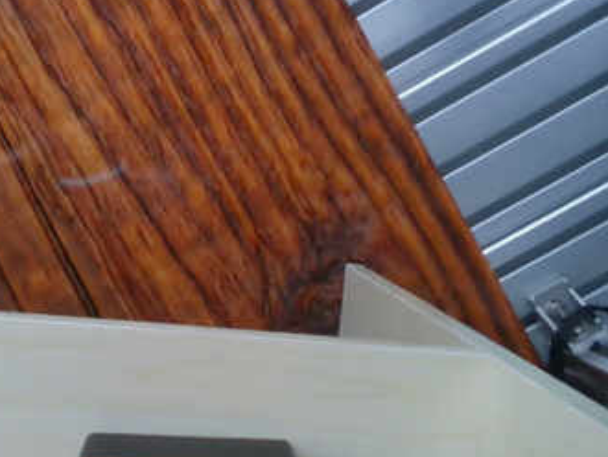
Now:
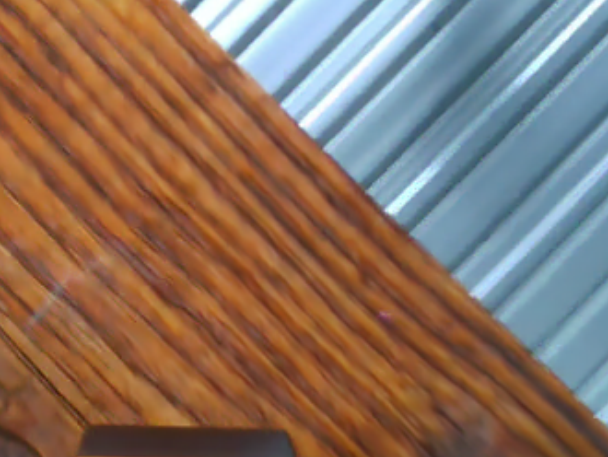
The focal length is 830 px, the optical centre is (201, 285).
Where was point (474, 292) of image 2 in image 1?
[399, 92]
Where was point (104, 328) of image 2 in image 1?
[31, 20]
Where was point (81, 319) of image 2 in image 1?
[12, 5]
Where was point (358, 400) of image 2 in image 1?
[256, 164]
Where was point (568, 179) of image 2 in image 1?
[521, 5]
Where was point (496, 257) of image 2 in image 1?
[429, 62]
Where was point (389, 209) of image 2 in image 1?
out of view
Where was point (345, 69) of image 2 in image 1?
out of view
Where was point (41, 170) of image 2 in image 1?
out of view
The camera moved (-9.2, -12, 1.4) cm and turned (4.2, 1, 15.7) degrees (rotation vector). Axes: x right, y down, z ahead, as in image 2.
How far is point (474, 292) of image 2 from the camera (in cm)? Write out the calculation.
Match in image 1: (399, 92)
Lens distortion: small
Corrected for the turn = (399, 92) rotated by (-4.2, -1, -15.7) degrees = (331, 112)
Shift in y = 112 − 292 = -180 px
Pixels from centre = 112 − 285 = -173 px
Depth = (focal length × move down − pixels from centre × move ahead) / shift = (830 × (-12) − (-173) × 1.4) / (-180) = (-9960 − (-242.2)) / (-180) = -9717.8 / (-180) = 54.0 cm
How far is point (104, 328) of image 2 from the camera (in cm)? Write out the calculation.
Match in image 1: (31, 20)
Lens distortion: small
Corrected for the turn = (31, 20) rotated by (-4.2, -1, -15.7) degrees = (-37, 140)
Shift in y = 140 − 328 = -188 px
Pixels from centre = 140 − 285 = -145 px
Depth = (focal length × move down − pixels from centre × move ahead) / shift = (830 × (-12) − (-145) × 1.4) / (-188) = (-9960 − (-203)) / (-188) = -9757 / (-188) = 51.9 cm
